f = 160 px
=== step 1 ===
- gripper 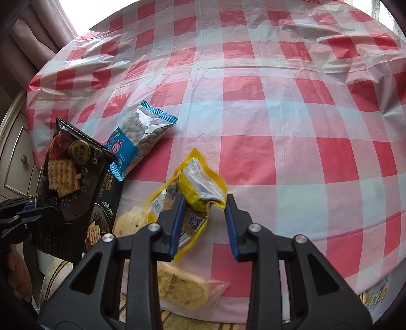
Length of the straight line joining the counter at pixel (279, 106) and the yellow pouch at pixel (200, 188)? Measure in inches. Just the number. 5.5
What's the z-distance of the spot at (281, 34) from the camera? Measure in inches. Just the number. 8.5
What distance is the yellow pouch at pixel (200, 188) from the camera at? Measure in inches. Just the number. 4.7
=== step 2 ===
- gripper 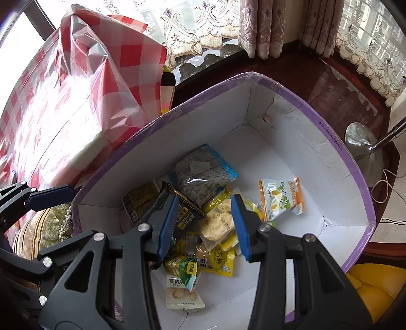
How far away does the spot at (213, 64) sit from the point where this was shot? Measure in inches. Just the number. 33.8
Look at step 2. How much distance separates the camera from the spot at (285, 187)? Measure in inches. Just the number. 7.8
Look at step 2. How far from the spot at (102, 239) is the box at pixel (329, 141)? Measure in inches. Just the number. 8.4
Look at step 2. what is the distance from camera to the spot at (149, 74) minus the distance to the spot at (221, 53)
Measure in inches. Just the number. -21.1
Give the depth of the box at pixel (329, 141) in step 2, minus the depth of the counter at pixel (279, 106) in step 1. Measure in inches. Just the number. -1.6
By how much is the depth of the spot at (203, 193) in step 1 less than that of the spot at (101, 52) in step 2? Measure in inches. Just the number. 1.1
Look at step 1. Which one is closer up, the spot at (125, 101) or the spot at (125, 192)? spot at (125, 192)
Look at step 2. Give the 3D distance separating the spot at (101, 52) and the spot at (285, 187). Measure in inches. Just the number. 12.8
